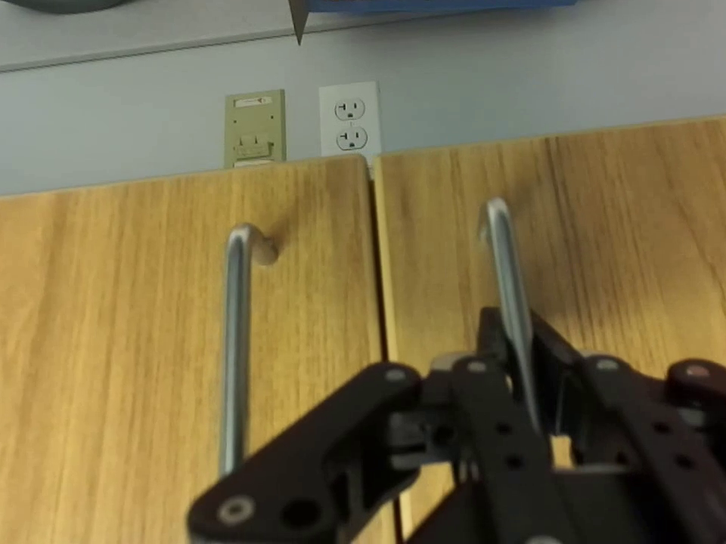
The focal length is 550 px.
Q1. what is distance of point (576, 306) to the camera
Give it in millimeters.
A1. 173

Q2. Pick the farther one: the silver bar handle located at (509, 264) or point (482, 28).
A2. point (482, 28)

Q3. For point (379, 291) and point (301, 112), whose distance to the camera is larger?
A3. point (301, 112)

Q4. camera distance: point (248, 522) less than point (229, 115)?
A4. yes

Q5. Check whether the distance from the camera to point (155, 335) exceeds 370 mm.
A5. no

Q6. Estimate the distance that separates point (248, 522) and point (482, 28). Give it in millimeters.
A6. 654

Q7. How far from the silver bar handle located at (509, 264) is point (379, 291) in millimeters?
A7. 52

